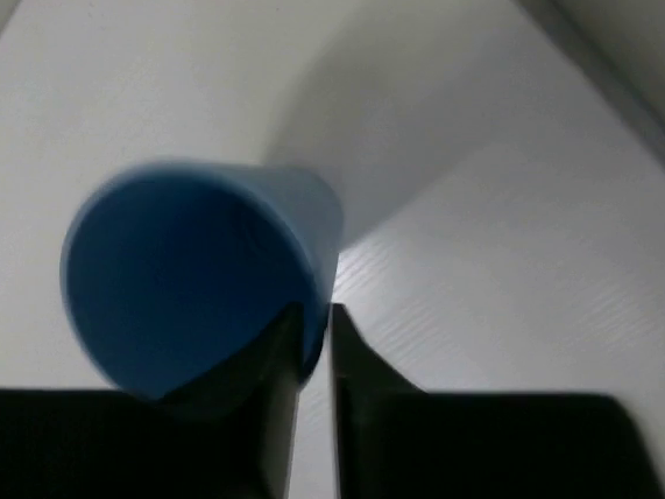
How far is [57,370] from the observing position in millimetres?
323

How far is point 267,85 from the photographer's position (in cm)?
24.6

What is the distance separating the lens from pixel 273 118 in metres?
0.249

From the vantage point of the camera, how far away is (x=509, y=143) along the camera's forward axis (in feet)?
0.753

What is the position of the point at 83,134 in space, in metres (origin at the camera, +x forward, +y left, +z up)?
(0.275, 0.151, 0.069)

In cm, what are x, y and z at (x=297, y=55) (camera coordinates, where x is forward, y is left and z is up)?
(23.9, 1.8, 10.1)

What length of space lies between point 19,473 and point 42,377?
1.184 ft

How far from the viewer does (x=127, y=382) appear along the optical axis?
6.04 inches

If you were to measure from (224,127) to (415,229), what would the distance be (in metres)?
0.120

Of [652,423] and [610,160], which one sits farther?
[652,423]

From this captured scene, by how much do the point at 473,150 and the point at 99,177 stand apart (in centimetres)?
22.0

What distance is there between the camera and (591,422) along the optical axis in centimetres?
3.2

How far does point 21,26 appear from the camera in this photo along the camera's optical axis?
267 millimetres

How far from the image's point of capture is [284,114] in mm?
247

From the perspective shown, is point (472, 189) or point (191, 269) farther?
point (472, 189)

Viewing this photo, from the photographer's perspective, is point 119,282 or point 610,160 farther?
point 610,160

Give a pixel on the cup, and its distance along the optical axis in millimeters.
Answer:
[183, 269], 203 millimeters

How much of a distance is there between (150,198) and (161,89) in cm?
11.6
